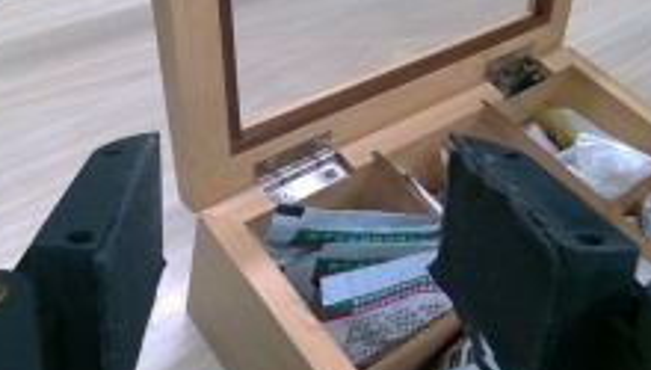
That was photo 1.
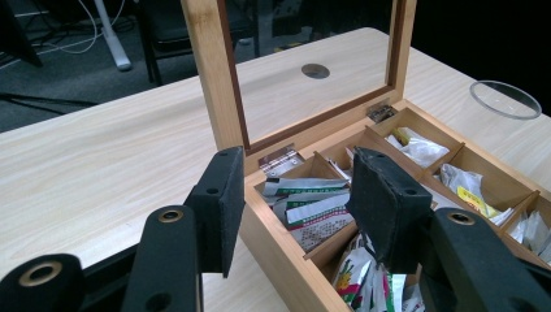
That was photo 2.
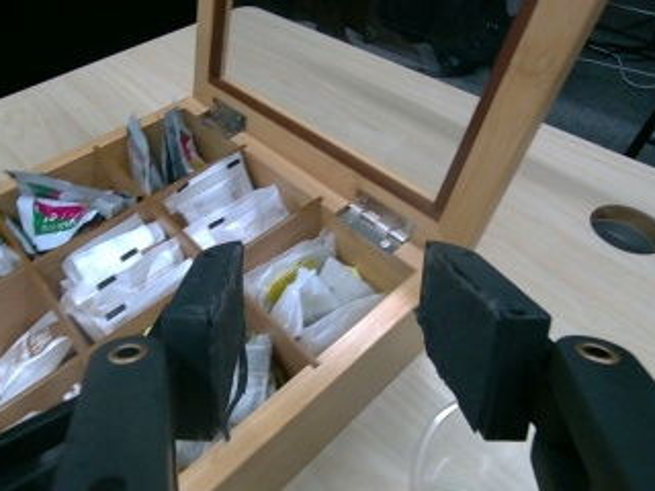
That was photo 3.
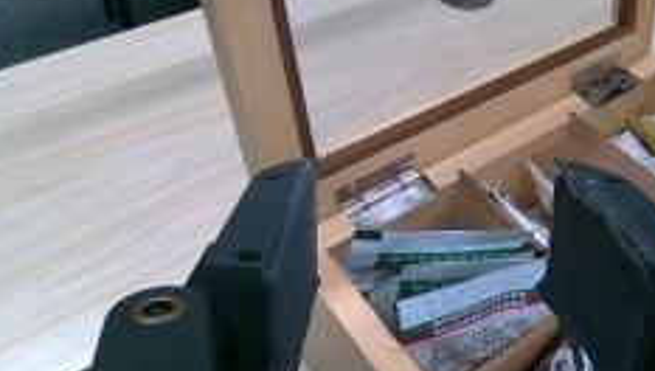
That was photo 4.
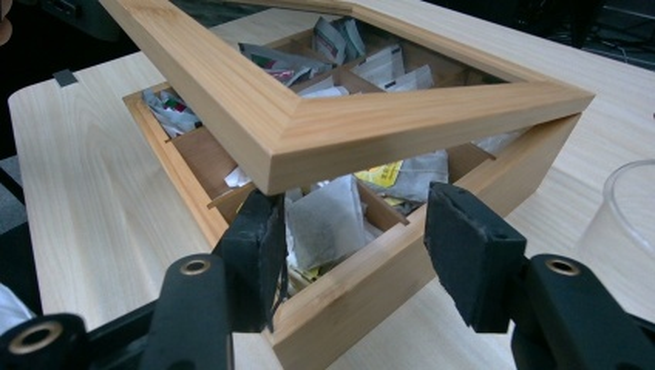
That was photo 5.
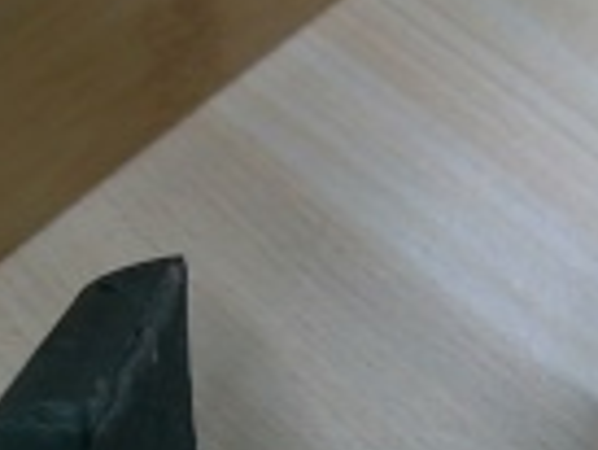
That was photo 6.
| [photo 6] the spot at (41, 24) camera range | 10.5 centimetres |
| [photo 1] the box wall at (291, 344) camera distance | 21.0 centimetres |
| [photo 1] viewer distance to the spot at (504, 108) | 32.2 centimetres |
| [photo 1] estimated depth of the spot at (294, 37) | 23.6 centimetres |
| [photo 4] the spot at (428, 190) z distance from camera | 24.6 centimetres |
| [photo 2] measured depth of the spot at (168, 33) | 99.4 centimetres |
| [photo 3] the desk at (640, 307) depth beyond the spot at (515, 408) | 21.8 centimetres |
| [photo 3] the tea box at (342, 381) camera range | 18.8 centimetres |
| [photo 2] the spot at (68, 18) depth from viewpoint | 173.9 centimetres |
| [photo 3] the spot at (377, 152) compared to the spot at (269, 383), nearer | the spot at (269, 383) |
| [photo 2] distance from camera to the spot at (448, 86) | 48.7 centimetres |
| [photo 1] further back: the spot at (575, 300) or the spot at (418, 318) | the spot at (418, 318) |
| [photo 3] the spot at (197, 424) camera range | 7.3 centimetres |
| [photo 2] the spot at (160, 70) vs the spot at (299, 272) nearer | the spot at (299, 272) |
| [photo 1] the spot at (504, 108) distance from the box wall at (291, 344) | 17.2 centimetres |
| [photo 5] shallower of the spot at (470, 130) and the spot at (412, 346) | the spot at (470, 130) |
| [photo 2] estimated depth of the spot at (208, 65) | 17.8 centimetres |
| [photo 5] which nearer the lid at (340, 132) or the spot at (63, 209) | the lid at (340, 132) |
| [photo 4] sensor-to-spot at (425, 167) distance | 25.1 centimetres |
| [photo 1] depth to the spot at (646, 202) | 30.6 centimetres |
